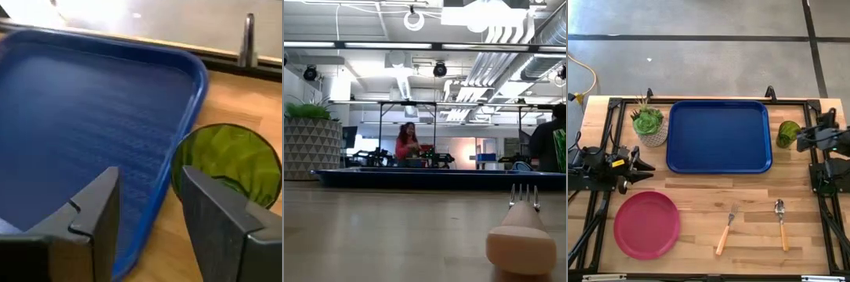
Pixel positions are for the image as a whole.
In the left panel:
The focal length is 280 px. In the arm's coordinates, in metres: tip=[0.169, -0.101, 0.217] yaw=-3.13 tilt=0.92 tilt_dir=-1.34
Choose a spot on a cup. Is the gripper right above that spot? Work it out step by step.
Cup: at (228, 164)
Spot straight below the gripper: (195, 251)
Error right in the image ≈ 0.042 m
Error up in the image ≈ 0.057 m
Image right, in the arm's axes = (cos(yaw), sin(yaw)) = (cos(-3.13), sin(-3.13)) = (-1.000, -0.012)
Image up, in the arm's axes = (-sin(yaw), cos(yaw)) = (0.012, -1.000)
Move = error right * image right + error up * image up = 0.042 * (-1.000, -0.012) + 0.057 * (0.012, -1.000) = (-0.041, -0.058) m
New position = tip + move = (0.169, -0.101) + (-0.041, -0.058) = (0.128, -0.159) m
Distance to move = sqrt((-0.041)^2 + (-0.058)^2) = 0.071 m
Lined up (within 0.02 m)? 0.071 >= 0.02, so no
